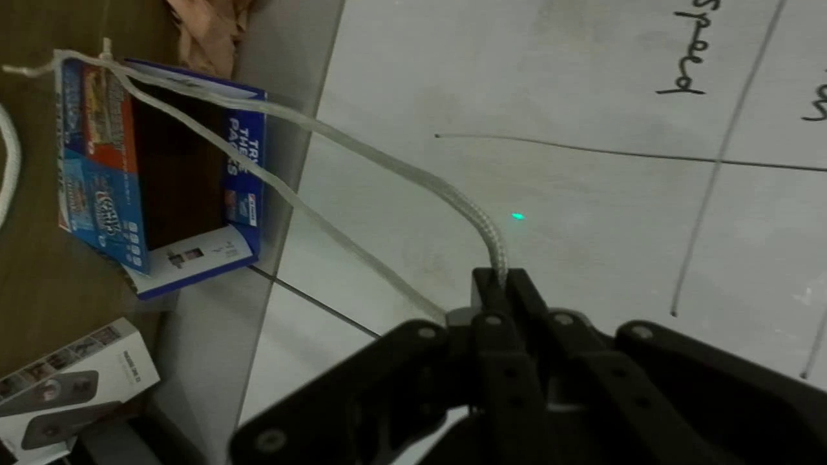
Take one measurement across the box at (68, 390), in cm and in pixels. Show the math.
True size ≈ 12.1 cm
Endpoints: (51, 354), (86, 425)
Size in the image = sqrt((86 - 51)^2 + (425 - 354)^2) = 79 px
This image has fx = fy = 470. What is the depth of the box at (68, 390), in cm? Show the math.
Distance = focal length * true size / size in the image = 470 * 12.1 / 79 = 72.0 cm
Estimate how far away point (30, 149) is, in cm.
61.4
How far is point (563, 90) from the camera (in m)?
0.460
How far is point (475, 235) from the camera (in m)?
0.510
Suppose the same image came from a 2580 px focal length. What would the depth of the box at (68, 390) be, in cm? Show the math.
Distance = focal length * true size / size in the image = 2580 * 12.1 / 79 = 395.2 cm
